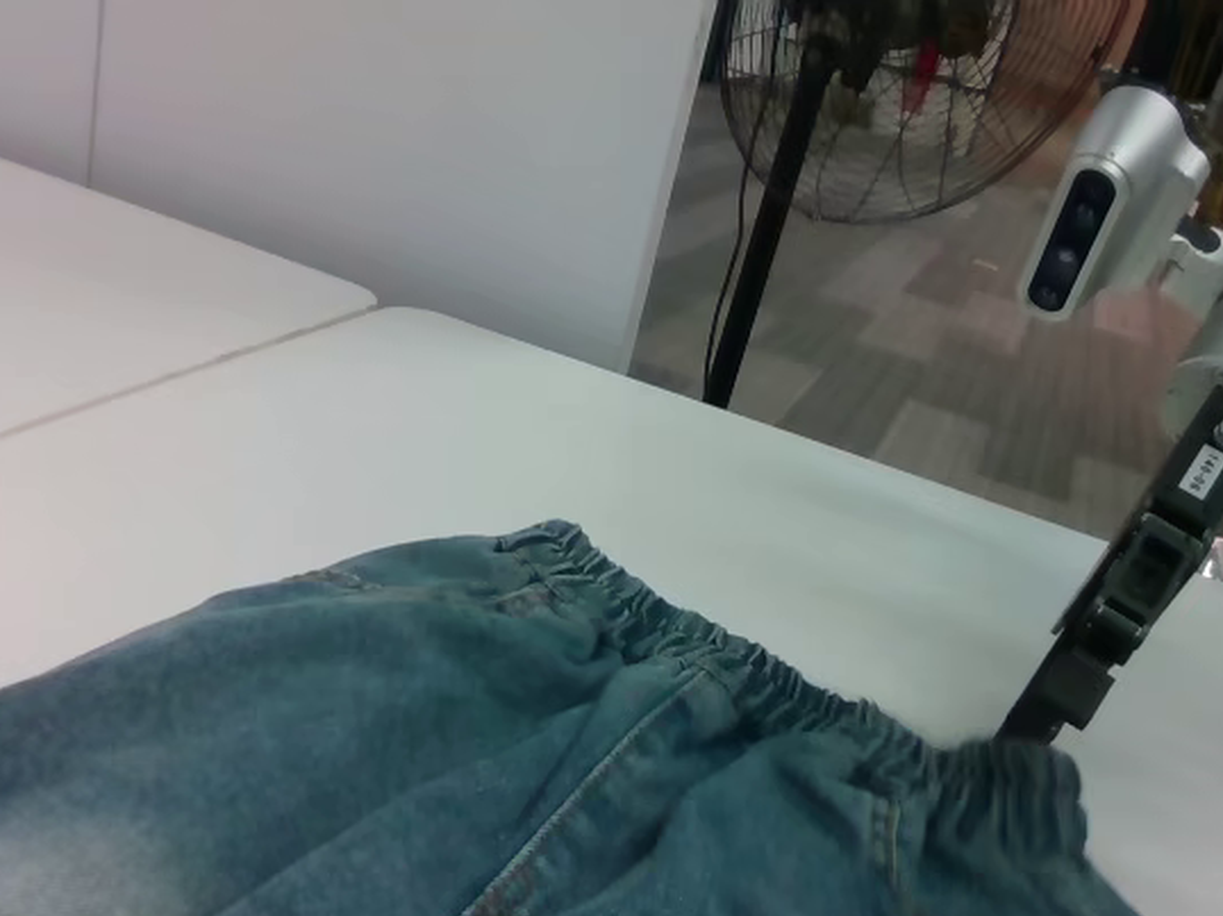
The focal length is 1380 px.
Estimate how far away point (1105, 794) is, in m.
0.511
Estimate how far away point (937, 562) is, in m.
0.676
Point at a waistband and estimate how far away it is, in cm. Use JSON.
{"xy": [969, 787], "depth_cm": 44.2}
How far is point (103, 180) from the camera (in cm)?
92.3
